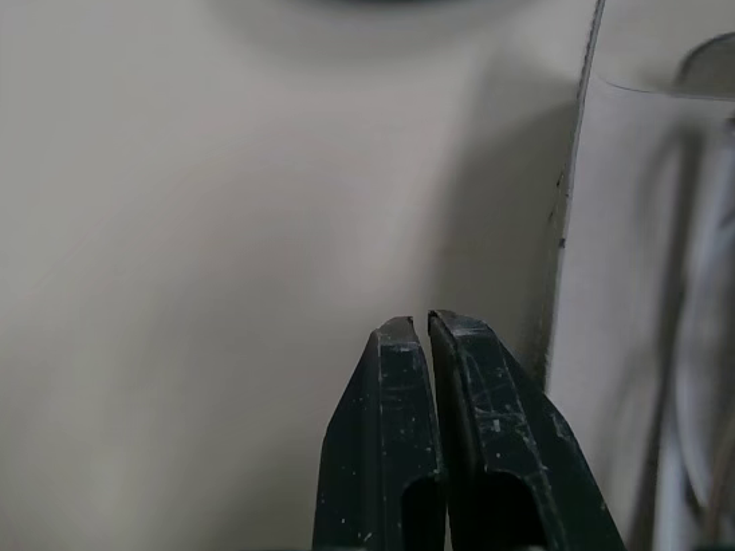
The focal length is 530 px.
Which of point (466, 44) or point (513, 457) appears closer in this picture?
point (513, 457)

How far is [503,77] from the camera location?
0.569 feet

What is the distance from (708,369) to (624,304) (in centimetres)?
2.3

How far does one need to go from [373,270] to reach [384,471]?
0.103 meters

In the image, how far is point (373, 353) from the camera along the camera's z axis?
79mm

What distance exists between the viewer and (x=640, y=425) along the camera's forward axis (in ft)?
0.382

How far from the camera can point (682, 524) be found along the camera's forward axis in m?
0.107

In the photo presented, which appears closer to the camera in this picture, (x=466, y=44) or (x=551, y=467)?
(x=551, y=467)

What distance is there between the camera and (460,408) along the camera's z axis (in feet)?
0.231

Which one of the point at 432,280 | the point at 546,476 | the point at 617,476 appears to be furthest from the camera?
the point at 432,280

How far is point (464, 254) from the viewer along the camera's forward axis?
6.14 inches

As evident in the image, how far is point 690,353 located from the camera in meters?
0.121

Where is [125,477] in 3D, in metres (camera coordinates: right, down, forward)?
(-0.072, 0.060, 0.157)

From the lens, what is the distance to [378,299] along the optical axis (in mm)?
157

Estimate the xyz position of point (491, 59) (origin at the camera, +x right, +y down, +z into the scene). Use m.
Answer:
(0.042, -0.073, 0.177)

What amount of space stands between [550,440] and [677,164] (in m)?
0.106

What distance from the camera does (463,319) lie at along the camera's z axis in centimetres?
9.1

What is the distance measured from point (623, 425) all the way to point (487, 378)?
0.206 ft

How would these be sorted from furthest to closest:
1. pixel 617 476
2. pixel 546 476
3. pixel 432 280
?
1. pixel 432 280
2. pixel 617 476
3. pixel 546 476

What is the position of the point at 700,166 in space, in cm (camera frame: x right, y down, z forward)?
(8.8, -2.9, 13.7)

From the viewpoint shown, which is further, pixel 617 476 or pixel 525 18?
pixel 525 18

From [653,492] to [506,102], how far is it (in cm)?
11.9
